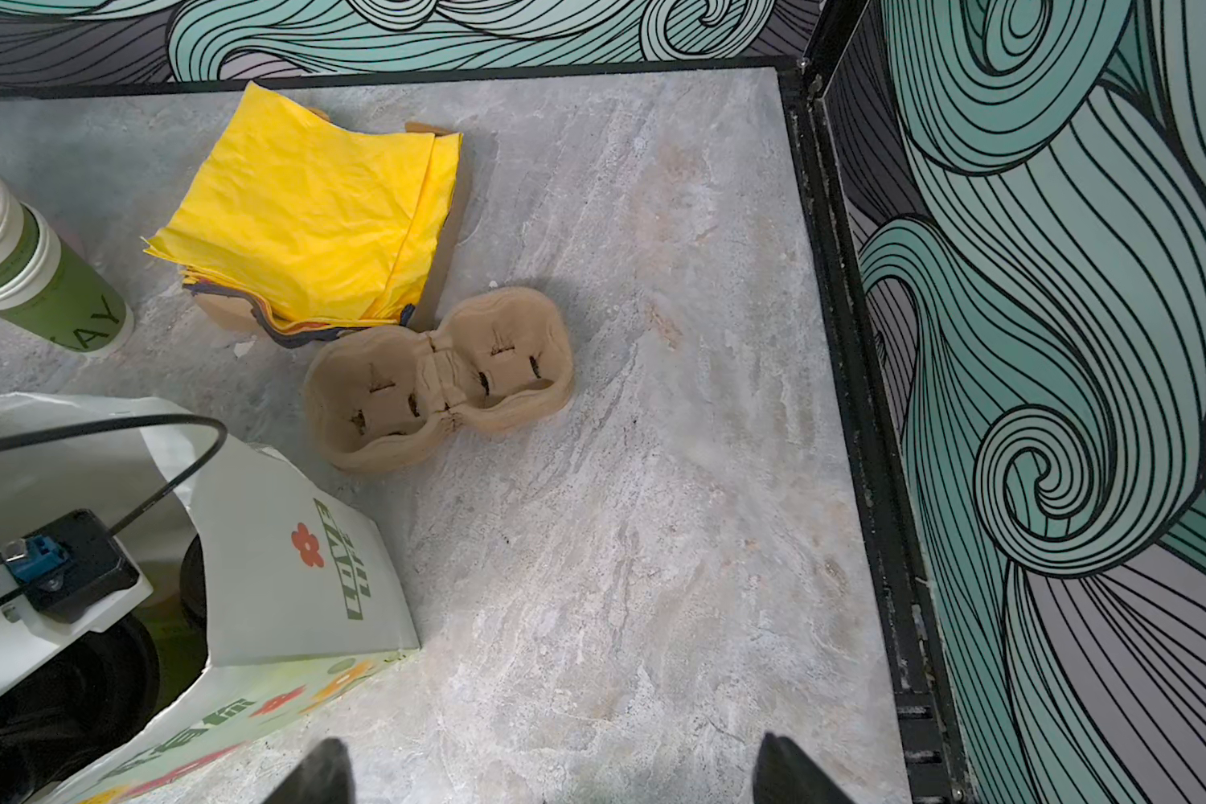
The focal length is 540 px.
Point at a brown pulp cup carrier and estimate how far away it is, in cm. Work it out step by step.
Pixel: (397, 384)
Edge pixels: (308, 421), (569, 342)
Size in the image = √((569 - 308)² + (421 - 342)²) = 273 px
True size ≈ 22.1 cm
Depth = focal length × true size / size in the image = 540 × 22.1 / 273 = 43.7 cm
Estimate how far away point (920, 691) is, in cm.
44.3
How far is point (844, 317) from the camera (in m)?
0.540
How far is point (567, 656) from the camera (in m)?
0.438
